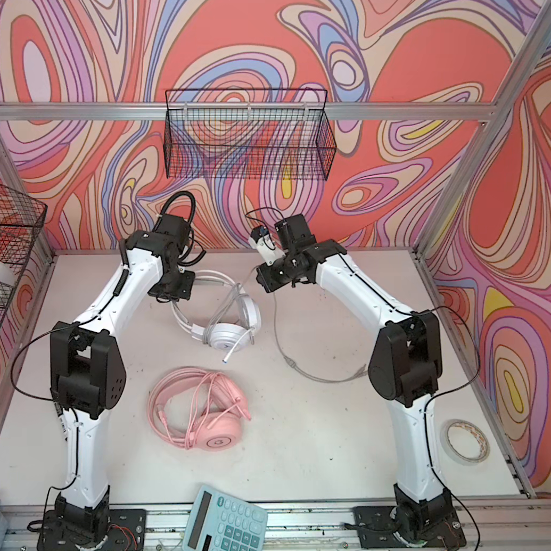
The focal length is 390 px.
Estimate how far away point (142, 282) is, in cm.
63.1
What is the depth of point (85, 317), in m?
0.56
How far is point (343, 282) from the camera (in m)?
0.67
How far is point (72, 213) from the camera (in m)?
1.17
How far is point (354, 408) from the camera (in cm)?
90.6
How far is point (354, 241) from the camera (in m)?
1.29
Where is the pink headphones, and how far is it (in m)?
(225, 409), 0.776 m
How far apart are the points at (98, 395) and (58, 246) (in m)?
0.85
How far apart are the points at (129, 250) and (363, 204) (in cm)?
80.2
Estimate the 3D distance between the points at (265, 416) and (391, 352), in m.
0.42
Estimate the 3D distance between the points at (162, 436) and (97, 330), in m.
0.39
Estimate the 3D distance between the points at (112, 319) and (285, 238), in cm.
40.8
